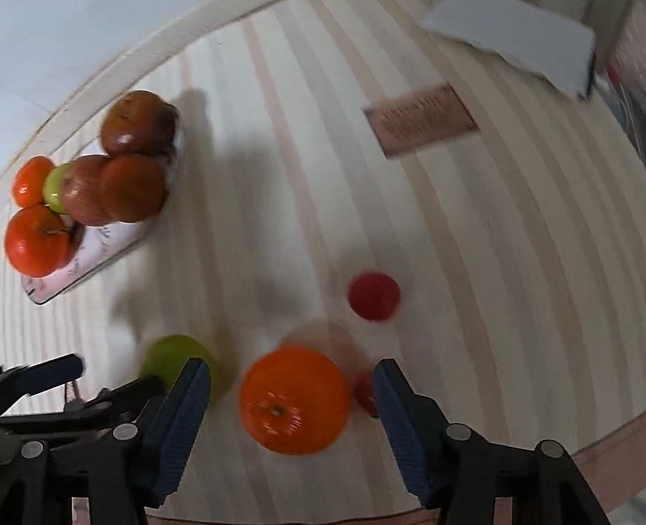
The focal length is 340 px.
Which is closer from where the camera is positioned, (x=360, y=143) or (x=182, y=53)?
(x=360, y=143)

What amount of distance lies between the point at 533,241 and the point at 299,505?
0.231m

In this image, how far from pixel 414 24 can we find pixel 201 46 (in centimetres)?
23.3

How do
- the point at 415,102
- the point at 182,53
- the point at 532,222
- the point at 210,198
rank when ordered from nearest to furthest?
the point at 532,222
the point at 415,102
the point at 210,198
the point at 182,53

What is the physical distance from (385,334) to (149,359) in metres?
0.150

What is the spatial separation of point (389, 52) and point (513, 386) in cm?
26.5

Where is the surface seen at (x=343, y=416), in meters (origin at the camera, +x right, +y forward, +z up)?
(0.012, 0.168, -0.081)

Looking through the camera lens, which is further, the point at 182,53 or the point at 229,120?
the point at 182,53

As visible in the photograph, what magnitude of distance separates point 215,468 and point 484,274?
0.748ft

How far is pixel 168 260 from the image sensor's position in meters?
0.256

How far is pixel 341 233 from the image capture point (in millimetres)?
221

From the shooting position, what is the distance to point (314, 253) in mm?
223

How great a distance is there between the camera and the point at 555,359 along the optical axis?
16.7cm

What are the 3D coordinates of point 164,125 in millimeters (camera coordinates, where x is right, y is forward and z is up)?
(-127, 239, 114)

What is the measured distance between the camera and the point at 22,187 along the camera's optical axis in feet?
0.828

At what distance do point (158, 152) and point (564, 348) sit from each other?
0.328 metres

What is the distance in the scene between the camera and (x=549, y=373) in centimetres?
16.6

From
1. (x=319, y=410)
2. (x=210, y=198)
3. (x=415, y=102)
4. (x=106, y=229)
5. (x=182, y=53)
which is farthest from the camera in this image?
(x=182, y=53)

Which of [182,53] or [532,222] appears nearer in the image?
[532,222]

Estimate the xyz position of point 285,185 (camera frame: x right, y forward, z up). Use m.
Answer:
(-0.026, 0.240, 0.056)

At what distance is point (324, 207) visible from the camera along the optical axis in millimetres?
229

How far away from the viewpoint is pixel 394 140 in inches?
8.89

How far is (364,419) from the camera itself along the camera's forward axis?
0.191 meters
